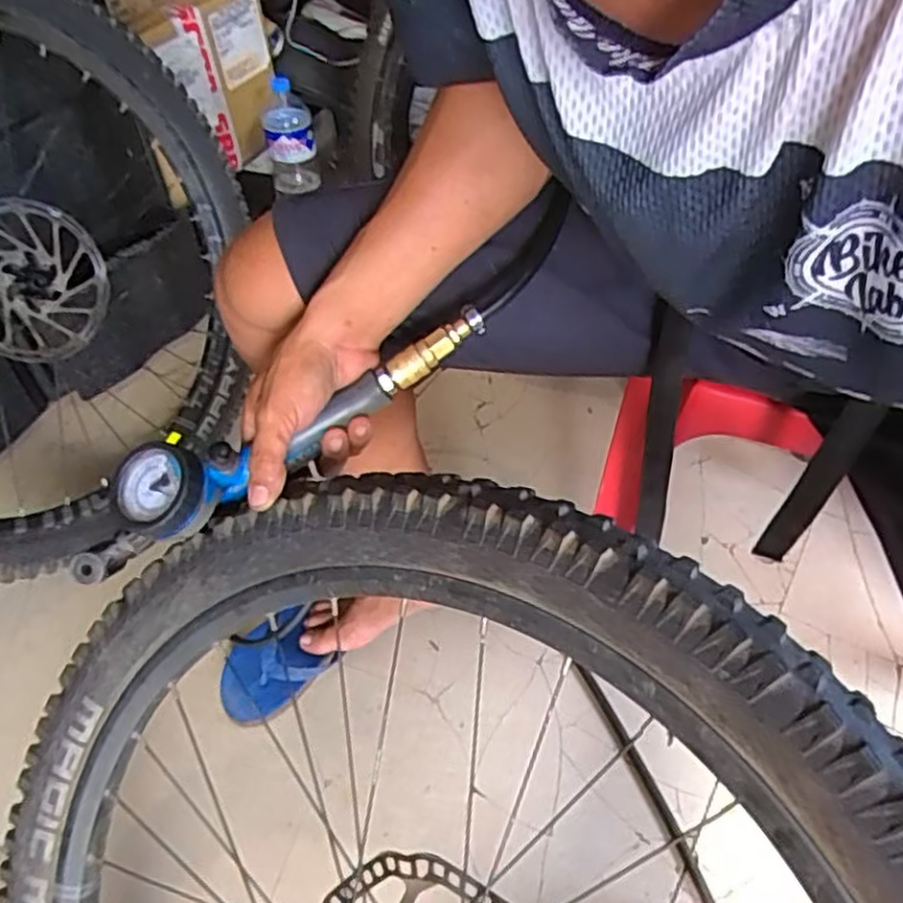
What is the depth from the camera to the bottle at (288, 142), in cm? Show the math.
Opposite edges: (278, 74), (298, 195)
Actual span parallel to the image plane ≈ 21.8 cm
Apparent span = √((298 − 278)² + (195 − 74)²) = 123 px
Focal length ≈ 750 px
Distance from the camera = focal length × actual span ÷ apparent span = 750 × 21.8 ÷ 123 = 132.9 cm
